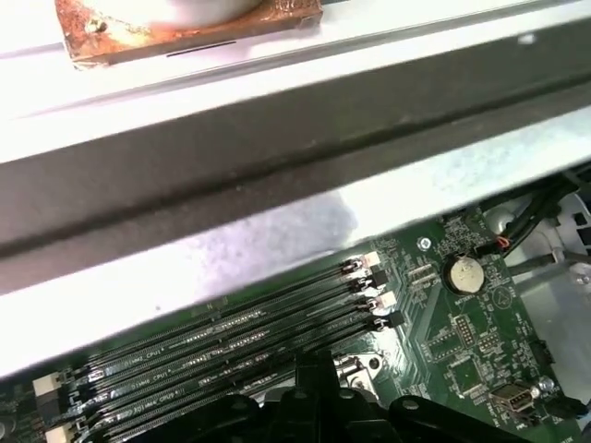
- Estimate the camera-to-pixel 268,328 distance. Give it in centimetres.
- roughly 17.8 cm
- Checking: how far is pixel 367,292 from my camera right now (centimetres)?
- roughly 18.3 cm
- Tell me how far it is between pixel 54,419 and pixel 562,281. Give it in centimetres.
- roughly 28.1 cm
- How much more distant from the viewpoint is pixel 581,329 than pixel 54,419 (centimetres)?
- roughly 8.2 cm
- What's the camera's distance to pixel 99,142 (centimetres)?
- roughly 3.4 cm
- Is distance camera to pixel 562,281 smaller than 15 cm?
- nope
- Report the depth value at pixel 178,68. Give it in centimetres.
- roughly 22.3 cm
